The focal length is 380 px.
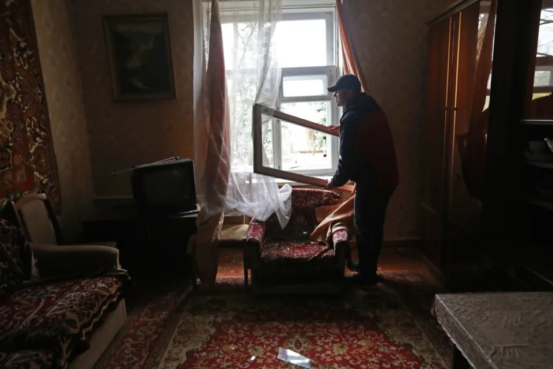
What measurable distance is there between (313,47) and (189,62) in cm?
118

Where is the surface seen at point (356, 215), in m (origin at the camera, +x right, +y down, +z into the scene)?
(0.60, 0.23, 2.82)

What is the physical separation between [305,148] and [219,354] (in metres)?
2.11

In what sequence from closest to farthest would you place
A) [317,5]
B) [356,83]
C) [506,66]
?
[506,66], [356,83], [317,5]

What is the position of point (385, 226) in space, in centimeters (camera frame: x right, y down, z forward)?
(104, 40, 361)

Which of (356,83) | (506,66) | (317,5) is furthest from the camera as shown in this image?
(317,5)

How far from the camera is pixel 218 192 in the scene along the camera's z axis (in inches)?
115

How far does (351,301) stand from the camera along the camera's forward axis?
105 inches

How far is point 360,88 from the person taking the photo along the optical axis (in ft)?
9.08

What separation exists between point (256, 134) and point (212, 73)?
56cm

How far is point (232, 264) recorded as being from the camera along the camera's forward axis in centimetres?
337

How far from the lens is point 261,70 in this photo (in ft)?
9.18

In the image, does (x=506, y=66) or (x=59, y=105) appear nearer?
(x=506, y=66)

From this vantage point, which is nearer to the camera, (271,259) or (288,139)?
(271,259)

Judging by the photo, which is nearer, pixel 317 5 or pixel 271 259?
pixel 271 259

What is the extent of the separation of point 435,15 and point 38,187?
336 centimetres

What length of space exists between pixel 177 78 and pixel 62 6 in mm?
1100

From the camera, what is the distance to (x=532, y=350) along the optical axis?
49.1 inches

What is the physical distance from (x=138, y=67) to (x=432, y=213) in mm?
2856

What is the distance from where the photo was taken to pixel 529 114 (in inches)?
86.4

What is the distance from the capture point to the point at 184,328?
2.41 meters

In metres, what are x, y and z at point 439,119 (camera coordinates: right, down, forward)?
(1.26, -0.50, 2.91)

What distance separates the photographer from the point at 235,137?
2926 millimetres
